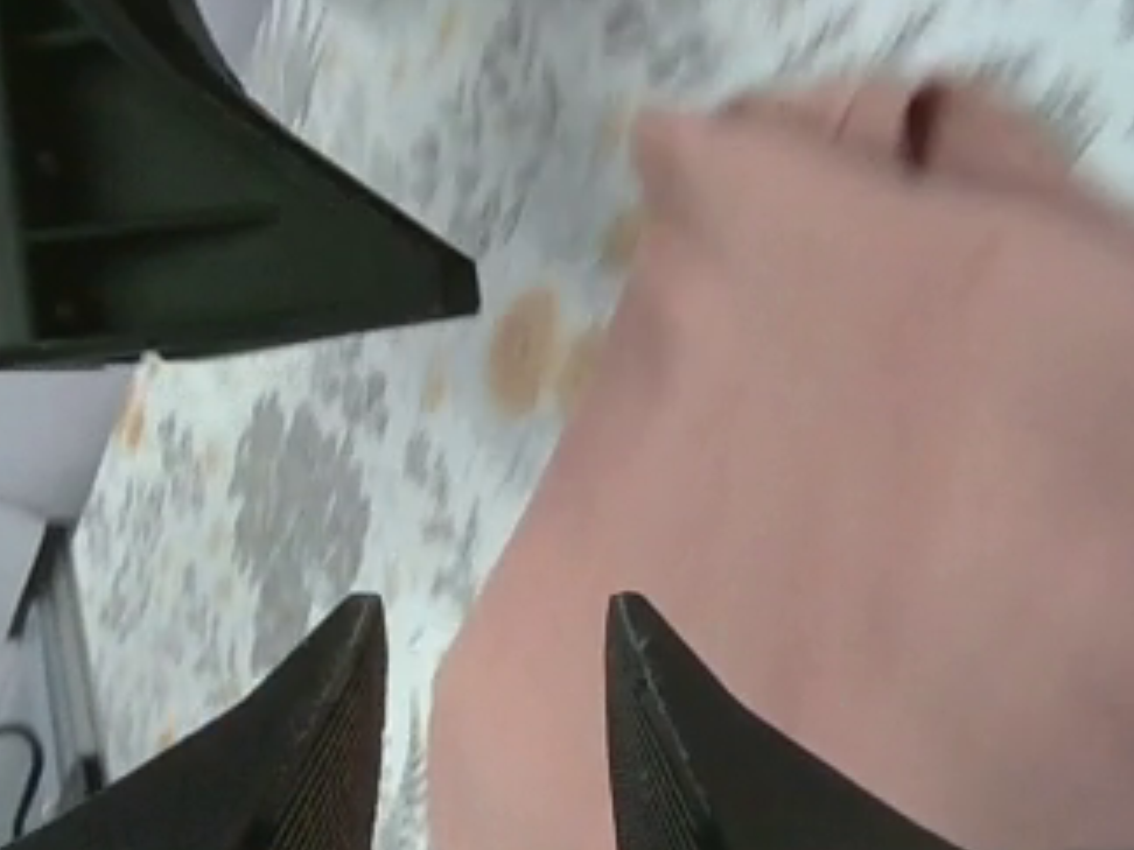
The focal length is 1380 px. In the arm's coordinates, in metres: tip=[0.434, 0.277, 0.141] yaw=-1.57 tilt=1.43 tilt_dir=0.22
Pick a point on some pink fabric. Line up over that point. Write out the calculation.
Pink fabric: at (1114, 557)
Where the gripper would land: (1101, 740)
Gap right in the image: about 0.007 m
Gap up in the image: about 0.026 m
Image right, in the arm's axes = (cos(yaw), sin(yaw)) = (cos(-1.57), sin(-1.57)) = (0.001, -1.000)
Image up, in the arm's axes = (-sin(yaw), cos(yaw)) = (1.000, 0.001)
Move = gap right * image right + gap up * image up = 0.007 * (0.001, -1.000) + 0.026 * (1.000, 0.001) = (0.026, -0.007) m
Target = tip + move = (0.434, 0.277) + (0.026, -0.007) = (0.460, 0.270) m
Length of the move = sqrt(0.026^2 + (-0.007)^2) = 0.027 m
Lined up before the move (within 0.02 m)? 0.027 >= 0.02, so no
